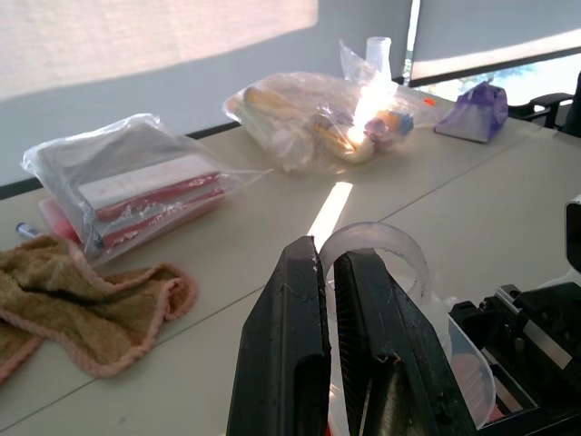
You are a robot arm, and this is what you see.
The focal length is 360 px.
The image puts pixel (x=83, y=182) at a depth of forty-three centimetres.
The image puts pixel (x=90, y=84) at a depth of sixty-eight centimetres.
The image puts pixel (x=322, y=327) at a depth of six centimetres.
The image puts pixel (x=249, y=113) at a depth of sixty-three centimetres.
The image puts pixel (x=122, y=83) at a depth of seventy centimetres.
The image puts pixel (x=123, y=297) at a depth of thirty-six centimetres.
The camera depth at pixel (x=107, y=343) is thirty-two centimetres.
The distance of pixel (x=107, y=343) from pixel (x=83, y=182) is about twenty-one centimetres.
